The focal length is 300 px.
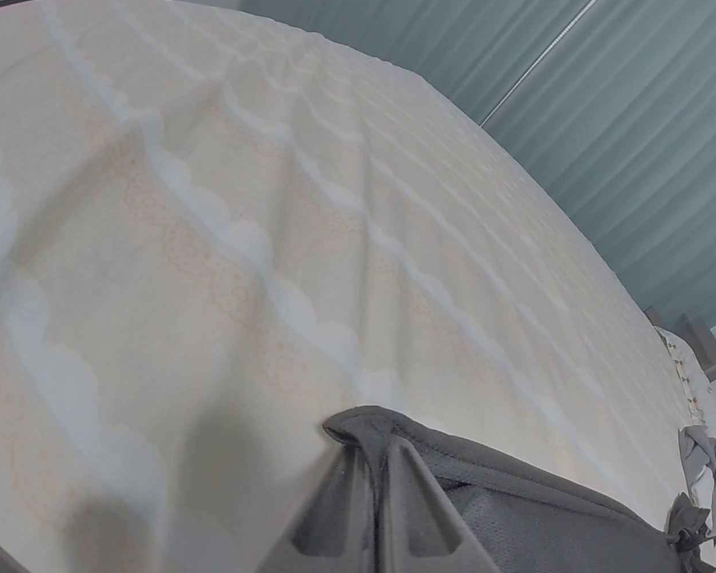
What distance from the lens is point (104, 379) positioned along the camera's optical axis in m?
0.064

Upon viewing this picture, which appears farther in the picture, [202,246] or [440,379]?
[440,379]

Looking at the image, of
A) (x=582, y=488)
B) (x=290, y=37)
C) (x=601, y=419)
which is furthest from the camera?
(x=290, y=37)

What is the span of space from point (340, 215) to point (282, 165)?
0.045 m

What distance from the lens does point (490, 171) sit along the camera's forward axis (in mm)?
456

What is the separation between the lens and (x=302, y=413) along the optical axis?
0.090 metres

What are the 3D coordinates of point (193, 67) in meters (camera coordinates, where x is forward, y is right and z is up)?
(0.176, -0.126, 0.165)

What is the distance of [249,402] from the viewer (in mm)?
83

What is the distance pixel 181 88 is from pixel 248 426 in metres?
0.202

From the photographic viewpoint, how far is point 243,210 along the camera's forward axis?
0.410ft

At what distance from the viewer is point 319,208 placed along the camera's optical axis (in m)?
0.153

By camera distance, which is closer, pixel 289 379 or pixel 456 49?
pixel 289 379

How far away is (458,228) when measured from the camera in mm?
233

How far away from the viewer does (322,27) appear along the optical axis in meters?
1.247

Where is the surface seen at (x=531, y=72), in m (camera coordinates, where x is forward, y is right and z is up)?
(0.944, 0.712, 0.898)

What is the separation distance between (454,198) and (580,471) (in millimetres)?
250

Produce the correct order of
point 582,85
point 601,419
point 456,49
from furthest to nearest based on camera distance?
point 456,49
point 582,85
point 601,419

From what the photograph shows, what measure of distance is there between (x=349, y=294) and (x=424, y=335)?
0.140 ft

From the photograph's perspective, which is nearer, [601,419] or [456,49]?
[601,419]

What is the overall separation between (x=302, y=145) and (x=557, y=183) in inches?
54.47

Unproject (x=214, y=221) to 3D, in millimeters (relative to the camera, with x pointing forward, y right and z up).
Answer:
(113, -59, 26)

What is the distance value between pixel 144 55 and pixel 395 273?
0.810 feet

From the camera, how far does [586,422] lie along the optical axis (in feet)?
0.574
